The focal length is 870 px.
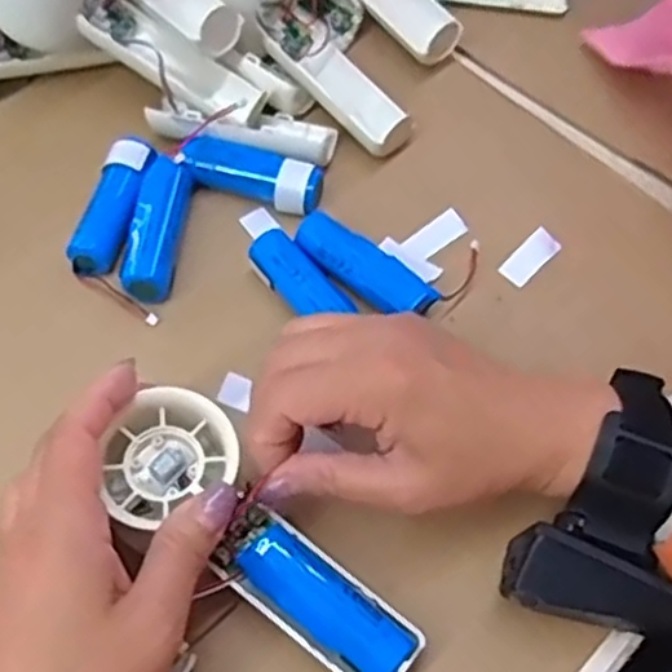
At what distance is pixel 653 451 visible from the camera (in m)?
0.322

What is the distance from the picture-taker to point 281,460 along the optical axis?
332 mm

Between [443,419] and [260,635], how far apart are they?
120mm

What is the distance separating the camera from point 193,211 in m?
0.459

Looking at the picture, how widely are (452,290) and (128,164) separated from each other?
0.571 feet

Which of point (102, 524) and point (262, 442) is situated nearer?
point (102, 524)

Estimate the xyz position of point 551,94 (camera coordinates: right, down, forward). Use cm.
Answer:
(12.2, -13.6, 49.8)

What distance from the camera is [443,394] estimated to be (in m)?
0.319

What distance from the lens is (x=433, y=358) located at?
32.1cm

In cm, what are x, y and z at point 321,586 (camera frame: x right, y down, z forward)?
(-0.6, 9.7, 33.4)

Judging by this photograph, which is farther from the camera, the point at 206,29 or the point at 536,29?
the point at 536,29

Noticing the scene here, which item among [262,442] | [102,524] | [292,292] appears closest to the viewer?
[102,524]

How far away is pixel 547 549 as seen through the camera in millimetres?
329

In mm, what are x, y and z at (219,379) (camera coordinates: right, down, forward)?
(-54, 20, 406)

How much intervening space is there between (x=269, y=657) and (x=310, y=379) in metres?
0.118

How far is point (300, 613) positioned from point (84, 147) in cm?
26.9

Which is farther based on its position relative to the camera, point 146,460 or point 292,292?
point 292,292

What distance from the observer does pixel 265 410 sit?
12.85 inches

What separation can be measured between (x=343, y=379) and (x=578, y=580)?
0.399ft

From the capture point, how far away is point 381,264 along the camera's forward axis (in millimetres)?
423

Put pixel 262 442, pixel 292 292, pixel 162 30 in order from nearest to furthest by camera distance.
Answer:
pixel 262 442, pixel 292 292, pixel 162 30

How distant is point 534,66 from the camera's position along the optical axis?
1.656ft

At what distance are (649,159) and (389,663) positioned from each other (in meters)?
0.306
